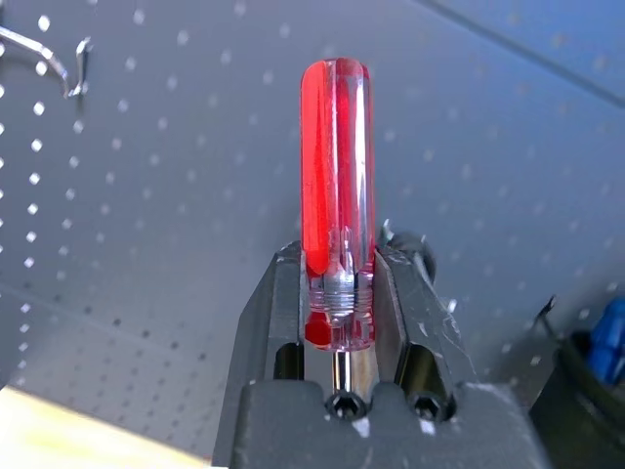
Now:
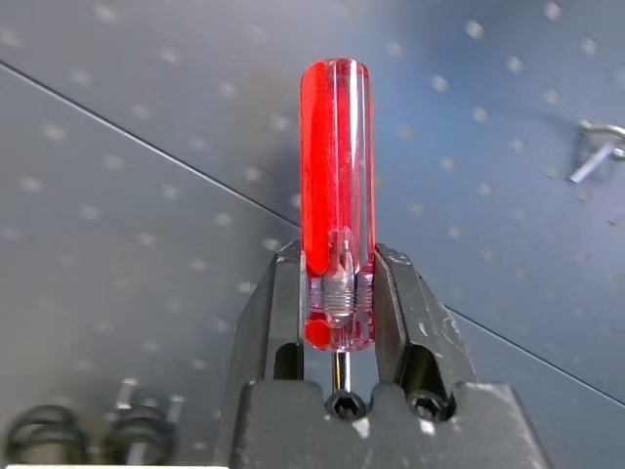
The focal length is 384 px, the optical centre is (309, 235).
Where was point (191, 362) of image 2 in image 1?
[436, 199]
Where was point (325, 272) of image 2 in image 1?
moved
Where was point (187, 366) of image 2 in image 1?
[431, 204]
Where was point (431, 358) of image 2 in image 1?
on the gripper
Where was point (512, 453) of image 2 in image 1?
on the gripper
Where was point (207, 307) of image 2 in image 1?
[455, 146]
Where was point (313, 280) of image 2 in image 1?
moved
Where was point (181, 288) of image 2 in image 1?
[434, 129]
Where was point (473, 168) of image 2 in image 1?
out of view
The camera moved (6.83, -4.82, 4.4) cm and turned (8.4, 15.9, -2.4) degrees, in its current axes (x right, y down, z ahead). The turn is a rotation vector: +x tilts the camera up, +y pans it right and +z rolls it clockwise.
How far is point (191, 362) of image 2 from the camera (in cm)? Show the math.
Match in image 1: (436, 199)
Lens distortion: small
Without the rotation = (436, 199) rotated by (-8.4, -15.9, 2.4) degrees = (325, 259)
Disparity in x = 325 - 191 = 134 px
Pixels from centre = 325 - 309 = 16 px
Depth = (focal length * move right - pixels from centre * move ahead) / disparity = (384 * 6.83 - 16 * 4.4) / 134 = (2622.72 - 70.4) / 134 = 2552.32 / 134 = 19.0 cm
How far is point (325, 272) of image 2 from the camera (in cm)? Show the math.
Match in image 1: it moved, so can't triangulate
Depth by eye ~ 11.0 cm
